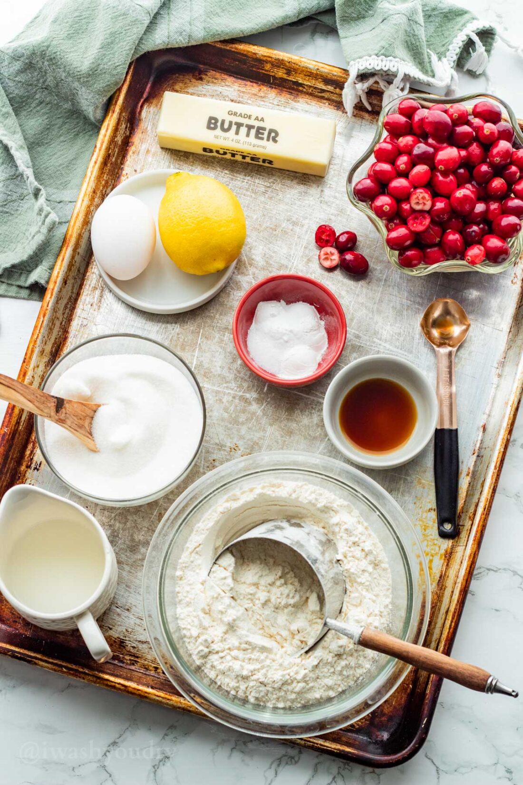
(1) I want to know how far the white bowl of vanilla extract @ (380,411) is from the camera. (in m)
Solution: 0.651m
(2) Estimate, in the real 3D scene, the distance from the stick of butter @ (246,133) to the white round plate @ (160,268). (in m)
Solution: 0.112m
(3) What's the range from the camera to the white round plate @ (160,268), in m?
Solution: 0.660m
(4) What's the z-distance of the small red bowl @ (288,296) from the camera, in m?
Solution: 0.656m
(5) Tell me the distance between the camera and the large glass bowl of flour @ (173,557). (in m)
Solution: 0.612m
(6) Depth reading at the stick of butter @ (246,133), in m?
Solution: 0.659m
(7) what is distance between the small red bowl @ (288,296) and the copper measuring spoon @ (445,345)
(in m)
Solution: 0.113m
